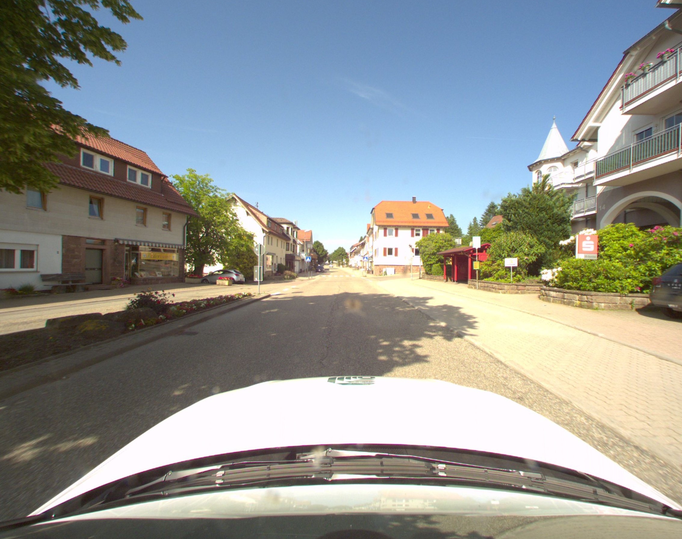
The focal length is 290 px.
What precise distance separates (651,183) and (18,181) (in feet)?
68.8

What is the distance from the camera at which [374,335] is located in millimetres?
6550

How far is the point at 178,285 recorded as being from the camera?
20.7 meters

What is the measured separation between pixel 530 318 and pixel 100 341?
1026cm

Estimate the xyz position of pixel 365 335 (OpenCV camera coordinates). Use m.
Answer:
(0.55, 1.44, 6.52)

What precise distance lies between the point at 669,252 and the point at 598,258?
7.44 feet

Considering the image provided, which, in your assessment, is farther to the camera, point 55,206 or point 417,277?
point 417,277

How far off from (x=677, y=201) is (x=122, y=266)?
28.5 metres

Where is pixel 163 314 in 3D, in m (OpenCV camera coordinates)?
(-4.64, 1.15, 7.78)

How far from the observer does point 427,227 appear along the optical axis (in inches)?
1680

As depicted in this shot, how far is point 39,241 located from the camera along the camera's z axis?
47.0ft

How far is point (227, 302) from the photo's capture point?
11.3 meters

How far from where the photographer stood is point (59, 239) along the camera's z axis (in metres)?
15.1

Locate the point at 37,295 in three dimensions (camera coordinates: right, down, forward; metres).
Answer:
(-13.77, 1.15, 13.64)

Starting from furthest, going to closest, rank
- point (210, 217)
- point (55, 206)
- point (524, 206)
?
point (210, 217), point (524, 206), point (55, 206)

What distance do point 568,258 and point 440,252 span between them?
40.1 ft

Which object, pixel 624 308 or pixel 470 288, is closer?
pixel 624 308

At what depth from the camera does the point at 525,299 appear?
1234 cm

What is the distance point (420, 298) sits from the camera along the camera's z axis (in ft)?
44.8

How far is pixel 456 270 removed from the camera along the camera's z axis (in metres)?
22.2

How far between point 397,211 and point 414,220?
11.2 feet

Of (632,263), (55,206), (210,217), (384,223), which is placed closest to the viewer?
(632,263)
